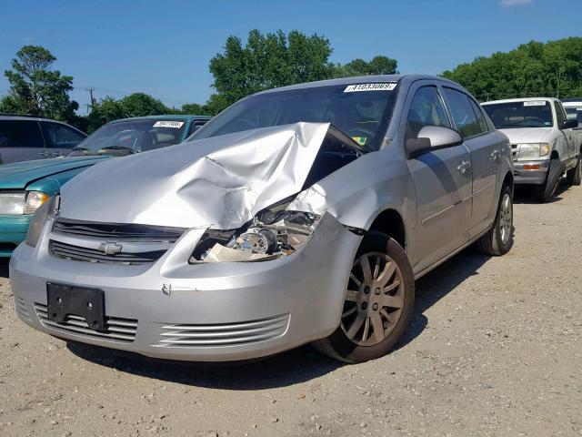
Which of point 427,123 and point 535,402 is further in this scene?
point 427,123

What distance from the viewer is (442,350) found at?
3381 mm

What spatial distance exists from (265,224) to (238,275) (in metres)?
0.39

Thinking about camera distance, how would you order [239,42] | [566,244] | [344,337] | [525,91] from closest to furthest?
1. [344,337]
2. [566,244]
3. [525,91]
4. [239,42]

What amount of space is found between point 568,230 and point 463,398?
4.90 m

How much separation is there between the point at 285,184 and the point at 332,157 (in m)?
0.52

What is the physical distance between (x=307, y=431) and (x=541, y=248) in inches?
174

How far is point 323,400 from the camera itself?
2805 millimetres

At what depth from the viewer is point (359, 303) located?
3092 millimetres

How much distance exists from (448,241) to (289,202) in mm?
1731

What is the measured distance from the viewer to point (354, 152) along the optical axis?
3404 millimetres

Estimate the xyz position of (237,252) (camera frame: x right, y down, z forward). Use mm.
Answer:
(-247, 158, 2631)

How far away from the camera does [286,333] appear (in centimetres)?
266

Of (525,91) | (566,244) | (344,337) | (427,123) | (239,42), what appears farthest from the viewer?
(239,42)

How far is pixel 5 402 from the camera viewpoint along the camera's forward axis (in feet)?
9.34

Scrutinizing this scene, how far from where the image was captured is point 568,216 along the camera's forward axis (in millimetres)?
7953

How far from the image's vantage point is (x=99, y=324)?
8.69ft

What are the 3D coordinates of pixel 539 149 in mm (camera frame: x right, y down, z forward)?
(3960, -1093, 9016)

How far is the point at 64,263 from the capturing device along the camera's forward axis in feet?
9.35

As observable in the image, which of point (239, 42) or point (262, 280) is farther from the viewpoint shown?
point (239, 42)

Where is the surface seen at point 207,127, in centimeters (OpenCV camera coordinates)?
(-65, -71, 445)

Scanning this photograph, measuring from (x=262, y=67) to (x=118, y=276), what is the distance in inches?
2854
